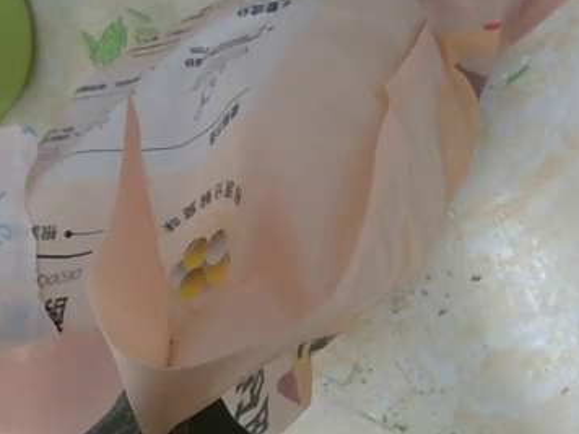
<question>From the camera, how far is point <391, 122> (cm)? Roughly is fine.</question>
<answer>19 cm</answer>
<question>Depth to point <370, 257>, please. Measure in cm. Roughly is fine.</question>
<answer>16 cm</answer>
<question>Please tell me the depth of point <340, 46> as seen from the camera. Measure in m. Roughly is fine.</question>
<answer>0.20 m</answer>
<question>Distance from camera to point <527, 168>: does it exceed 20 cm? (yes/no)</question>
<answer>yes</answer>
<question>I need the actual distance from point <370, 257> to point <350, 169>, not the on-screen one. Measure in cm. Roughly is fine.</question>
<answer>2 cm</answer>
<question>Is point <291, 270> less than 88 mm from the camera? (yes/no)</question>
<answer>no</answer>
